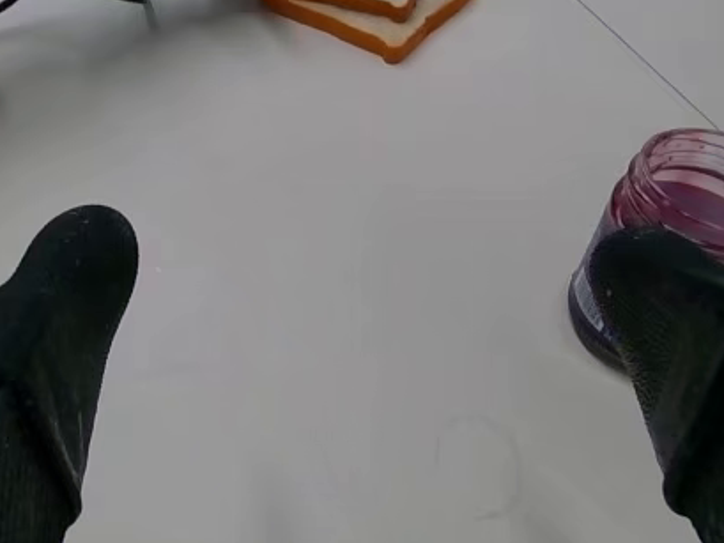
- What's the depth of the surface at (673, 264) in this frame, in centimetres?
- 8.9 cm
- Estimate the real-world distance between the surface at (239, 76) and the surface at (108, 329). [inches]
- 12.4 in
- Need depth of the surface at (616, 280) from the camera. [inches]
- 3.9 in
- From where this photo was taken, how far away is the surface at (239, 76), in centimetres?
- 38.2 cm
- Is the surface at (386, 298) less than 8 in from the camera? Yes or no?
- no
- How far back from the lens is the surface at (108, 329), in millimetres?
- 92 mm
